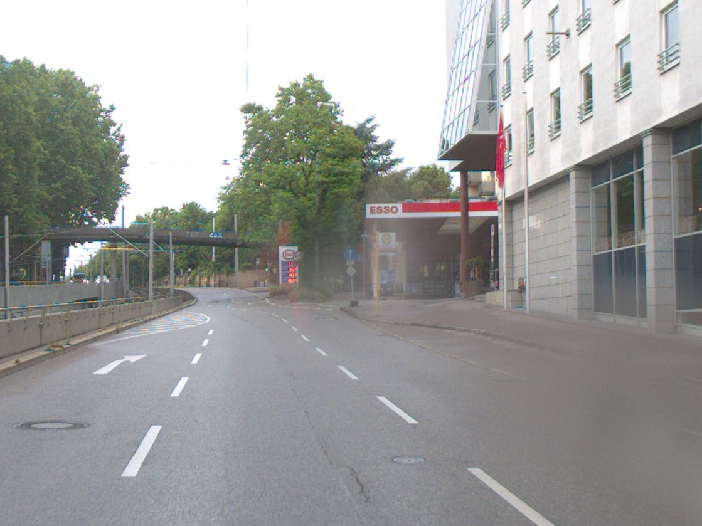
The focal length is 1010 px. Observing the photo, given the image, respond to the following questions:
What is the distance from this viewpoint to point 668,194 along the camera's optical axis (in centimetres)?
2844

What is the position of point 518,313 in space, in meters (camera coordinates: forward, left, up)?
(36.86, -6.00, -1.75)

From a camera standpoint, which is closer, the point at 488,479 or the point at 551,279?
the point at 488,479

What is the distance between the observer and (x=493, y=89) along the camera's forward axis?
46599mm

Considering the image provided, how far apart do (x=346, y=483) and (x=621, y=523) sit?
2.17 m

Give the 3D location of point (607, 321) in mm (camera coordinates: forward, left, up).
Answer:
(32385, -8048, -1770)

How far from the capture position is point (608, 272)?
1367 inches

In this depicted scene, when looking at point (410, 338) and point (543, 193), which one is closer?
point (410, 338)

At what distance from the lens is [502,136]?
41.4 metres

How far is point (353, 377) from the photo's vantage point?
58.5 feet

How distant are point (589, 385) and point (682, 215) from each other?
13.3 meters

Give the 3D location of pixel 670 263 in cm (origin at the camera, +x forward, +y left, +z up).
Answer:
(2778, -853, -2)

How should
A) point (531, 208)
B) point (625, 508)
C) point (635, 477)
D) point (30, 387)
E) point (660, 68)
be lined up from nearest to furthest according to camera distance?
point (625, 508) < point (635, 477) < point (30, 387) < point (660, 68) < point (531, 208)

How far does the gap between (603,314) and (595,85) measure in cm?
709

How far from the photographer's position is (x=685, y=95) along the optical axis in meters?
26.5

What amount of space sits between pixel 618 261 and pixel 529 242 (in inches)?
369

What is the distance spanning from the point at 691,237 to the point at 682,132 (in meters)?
2.73

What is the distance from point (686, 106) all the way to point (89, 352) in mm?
16016

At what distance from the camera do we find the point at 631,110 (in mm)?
29979

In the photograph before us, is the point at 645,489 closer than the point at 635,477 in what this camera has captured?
Yes

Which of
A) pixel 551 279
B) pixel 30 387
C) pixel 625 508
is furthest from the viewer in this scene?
pixel 551 279

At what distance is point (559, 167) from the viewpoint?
120 ft

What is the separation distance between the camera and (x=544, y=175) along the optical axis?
38386mm
